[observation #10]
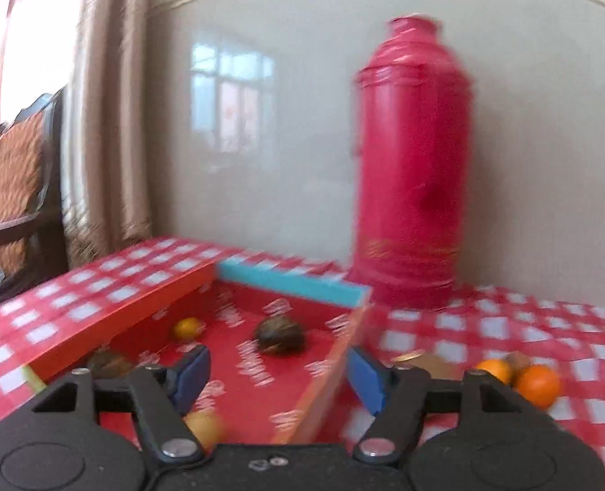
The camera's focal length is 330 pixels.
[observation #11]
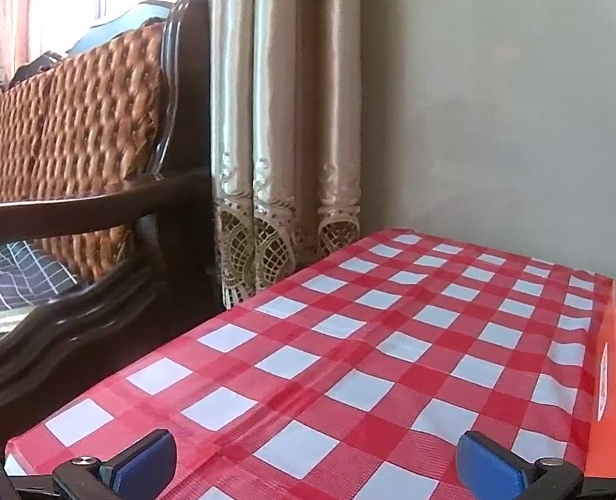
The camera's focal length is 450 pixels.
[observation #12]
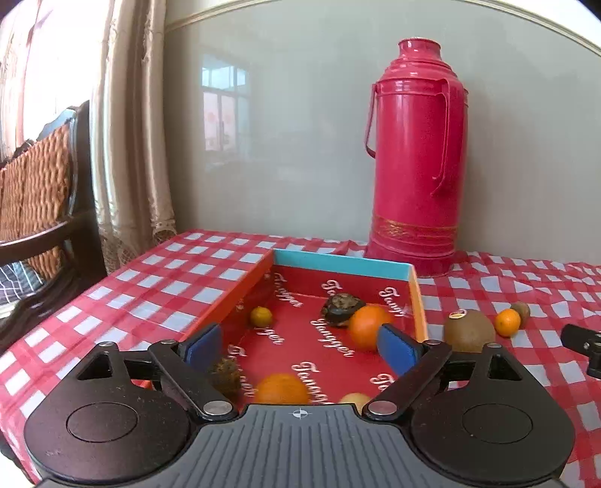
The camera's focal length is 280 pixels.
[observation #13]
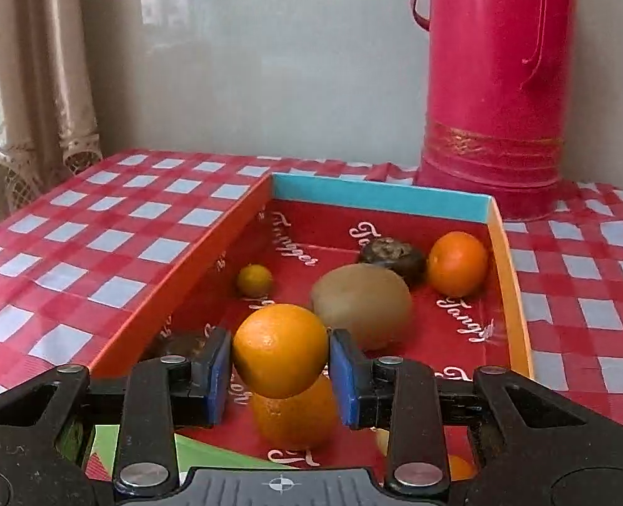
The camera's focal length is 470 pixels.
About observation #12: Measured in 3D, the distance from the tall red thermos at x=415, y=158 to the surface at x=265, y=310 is 27.0 centimeters.
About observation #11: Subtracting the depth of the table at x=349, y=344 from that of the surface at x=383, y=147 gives 34.0 centimeters.
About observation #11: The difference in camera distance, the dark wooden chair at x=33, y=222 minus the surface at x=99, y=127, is -29.7 centimeters.
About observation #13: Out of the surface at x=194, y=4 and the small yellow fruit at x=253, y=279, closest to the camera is the small yellow fruit at x=253, y=279.
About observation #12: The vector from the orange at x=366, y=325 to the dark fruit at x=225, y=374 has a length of 12.6 centimeters.
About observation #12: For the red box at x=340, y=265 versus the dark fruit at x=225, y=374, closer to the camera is the dark fruit.
